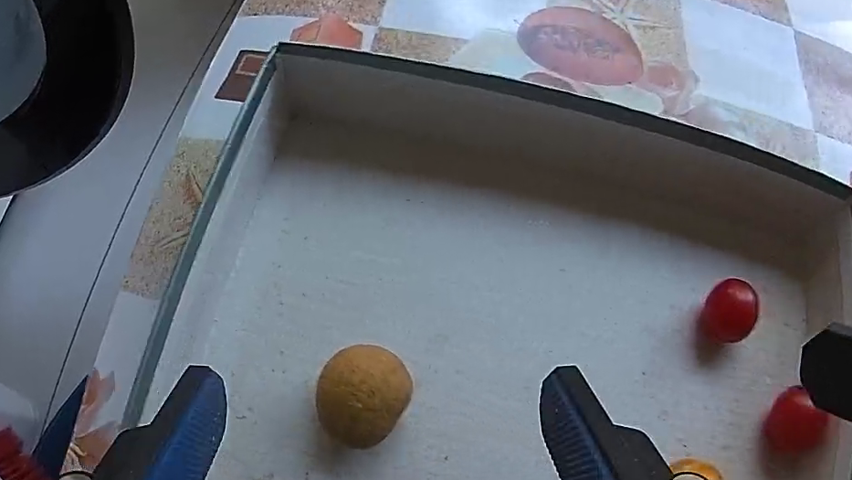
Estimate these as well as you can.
> Once the picture is given a quarter turn to the right, is the red cherry tomato located at [730, 310] positioned lower or higher than the round yellow-brown fruit located at [364, 388]?
Lower
> Going to the red cherry tomato located at [730, 310] after the round yellow-brown fruit located at [364, 388], would the gripper head right or left?
Right
> If rows were numbered upward starting from the bottom edge, which of the round yellow-brown fruit located at [364, 388] or the red cherry tomato located at [730, 310] would be in a higher-numbered row?
The red cherry tomato
